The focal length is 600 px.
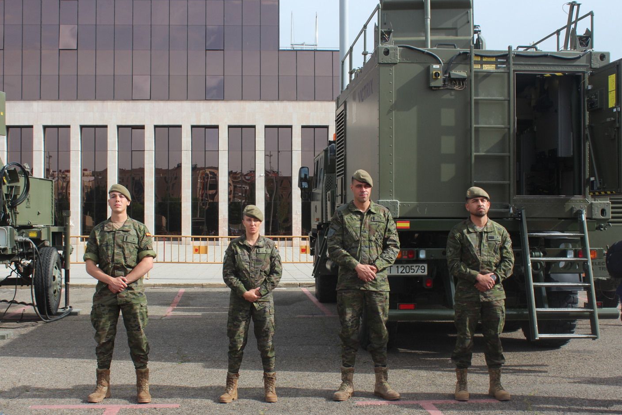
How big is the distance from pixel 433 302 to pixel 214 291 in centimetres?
800

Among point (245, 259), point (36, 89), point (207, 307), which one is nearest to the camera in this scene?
point (245, 259)

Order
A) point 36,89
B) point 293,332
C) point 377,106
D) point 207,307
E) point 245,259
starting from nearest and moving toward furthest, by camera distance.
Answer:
point 245,259, point 377,106, point 293,332, point 207,307, point 36,89

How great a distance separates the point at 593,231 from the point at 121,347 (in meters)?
5.82

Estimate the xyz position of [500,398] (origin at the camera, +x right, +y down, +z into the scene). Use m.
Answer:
(1.66, 1.68, 5.34)

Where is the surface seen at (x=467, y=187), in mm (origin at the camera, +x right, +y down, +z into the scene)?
(1723, -219, 6675)

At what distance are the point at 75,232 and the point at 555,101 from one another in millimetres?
31432

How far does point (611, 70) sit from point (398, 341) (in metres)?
4.14

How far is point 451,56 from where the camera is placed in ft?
22.1

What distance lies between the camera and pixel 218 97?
34.7 metres

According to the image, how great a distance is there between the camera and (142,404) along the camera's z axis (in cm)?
524

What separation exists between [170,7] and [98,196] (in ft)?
38.0

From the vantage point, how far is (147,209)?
110 ft

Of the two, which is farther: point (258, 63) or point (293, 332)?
point (258, 63)

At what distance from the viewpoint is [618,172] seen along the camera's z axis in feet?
21.5

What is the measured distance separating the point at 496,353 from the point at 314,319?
4.78 m

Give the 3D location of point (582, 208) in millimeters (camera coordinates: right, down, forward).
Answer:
(3006, 10, 6731)

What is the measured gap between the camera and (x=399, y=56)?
6.71 m

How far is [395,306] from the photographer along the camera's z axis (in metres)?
6.64

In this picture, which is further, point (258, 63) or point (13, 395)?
point (258, 63)

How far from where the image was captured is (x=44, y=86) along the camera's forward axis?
112ft

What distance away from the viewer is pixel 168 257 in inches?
898
